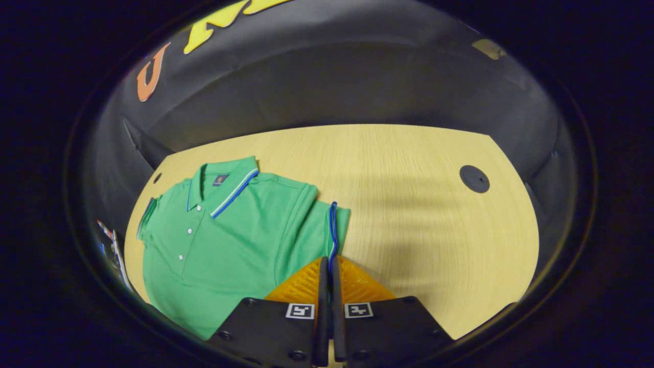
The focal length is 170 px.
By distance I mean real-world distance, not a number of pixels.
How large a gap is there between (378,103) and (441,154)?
14.6 cm

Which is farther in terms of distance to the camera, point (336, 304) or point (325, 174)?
point (325, 174)

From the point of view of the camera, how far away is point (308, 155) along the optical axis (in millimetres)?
248

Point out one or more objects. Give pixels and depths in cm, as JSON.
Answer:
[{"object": "shirt", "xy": [225, 229], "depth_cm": 17.7}]

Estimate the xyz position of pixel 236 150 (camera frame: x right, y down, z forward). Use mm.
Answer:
(-197, -95, 309)

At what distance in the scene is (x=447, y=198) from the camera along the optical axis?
0.157 m

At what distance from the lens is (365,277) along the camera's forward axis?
100 mm

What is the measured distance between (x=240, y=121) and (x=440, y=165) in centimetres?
40.6

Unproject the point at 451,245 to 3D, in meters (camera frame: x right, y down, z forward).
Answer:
(0.125, 0.065, 0.121)

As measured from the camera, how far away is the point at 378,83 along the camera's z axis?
0.209 metres

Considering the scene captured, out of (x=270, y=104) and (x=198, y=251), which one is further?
(x=270, y=104)

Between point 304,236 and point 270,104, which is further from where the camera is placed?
point 270,104

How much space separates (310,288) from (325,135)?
26.4 centimetres

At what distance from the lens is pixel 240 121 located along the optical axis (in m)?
0.313

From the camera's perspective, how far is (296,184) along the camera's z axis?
209 mm

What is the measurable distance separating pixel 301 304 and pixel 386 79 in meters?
0.319

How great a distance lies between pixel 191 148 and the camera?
40.4 cm

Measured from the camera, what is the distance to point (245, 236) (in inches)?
6.64
